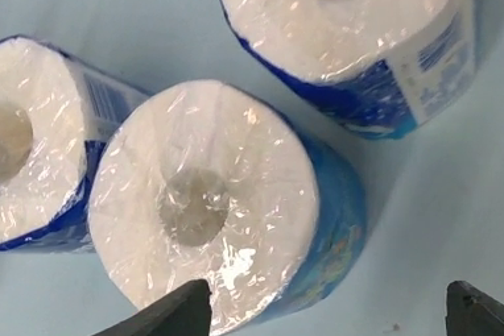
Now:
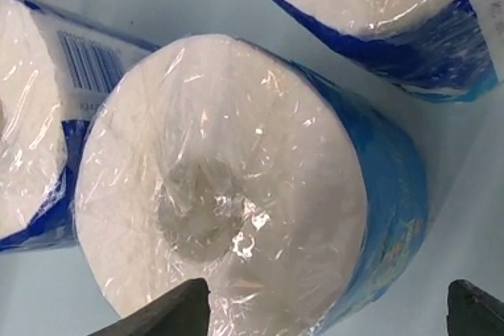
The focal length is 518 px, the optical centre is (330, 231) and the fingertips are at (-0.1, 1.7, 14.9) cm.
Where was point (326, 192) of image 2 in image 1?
[289, 192]
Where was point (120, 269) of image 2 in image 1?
[126, 254]
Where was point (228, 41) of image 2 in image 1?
[220, 85]
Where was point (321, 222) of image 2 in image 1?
[286, 211]
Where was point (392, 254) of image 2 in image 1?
[338, 249]
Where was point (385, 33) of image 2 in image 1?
[332, 82]
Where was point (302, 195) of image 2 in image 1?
[273, 193]
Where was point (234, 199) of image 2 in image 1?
[221, 197]
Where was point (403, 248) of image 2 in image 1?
[346, 247]
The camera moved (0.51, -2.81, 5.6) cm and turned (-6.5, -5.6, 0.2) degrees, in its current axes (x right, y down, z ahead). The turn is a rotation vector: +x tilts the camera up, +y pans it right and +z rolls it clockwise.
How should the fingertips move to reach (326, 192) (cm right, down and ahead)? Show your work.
In image 1: (289, 192)
Lens distortion: small
Corrected for the turn = (289, 192) rotated by (6.5, 5.6, -0.2) degrees = (339, 132)
Disparity in y = 132 - 192 = -60 px
Pixels from centre = 132 - 231 = -99 px
Depth = (focal length * move down - pixels from centre * move ahead) / disparity = (518 * (-2.81) - (-99) * 5.6) / (-60) = (-1455.58 - (-554.4)) / (-60) = -901.18 / (-60) = 15.0 cm
Right of the camera = (x - centre x) * depth / focal length = (326 - 330) * 15.0 / 518 = -0.1 cm
Down from the camera = (y - centre y) * depth / focal length = (192 - 231) * 15.0 / 518 = -1.1 cm
Offset = (right, down, depth) - fingertips = (-0.1, -1.1, 15.0) - (-0.1, 1.7, 14.9) = (0.0, -2.8, 0.1) cm
Between the fingers? no
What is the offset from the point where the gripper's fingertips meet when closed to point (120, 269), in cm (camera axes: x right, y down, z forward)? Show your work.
In image 1: (126, 254)
Lens distortion: small
Corrected for the turn = (126, 254) rotated by (6.5, 5.6, -0.2) degrees = (182, 196)
Disparity in y = 196 - 269 = -73 px
Pixels from centre = 196 - 231 = -35 px
Depth = (focal length * move down - pixels from centre * move ahead) / disparity = (518 * (-2.81) - (-35) * 5.6) / (-73) = (-1455.58 - (-196)) / (-73) = -1259.58 / (-73) = 17.3 cm
Right of the camera = (x - centre x) * depth / focal length = (120 - 330) * 17.3 / 518 = -7.0 cm
Down from the camera = (y - centre y) * depth / focal length = (269 - 231) * 17.3 / 518 = 1.3 cm
Offset = (right, down, depth) - fingertips = (-7.0, 1.3, 17.3) - (-0.1, 1.7, 14.9) = (-6.9, -0.4, 2.4) cm
Between the fingers? no
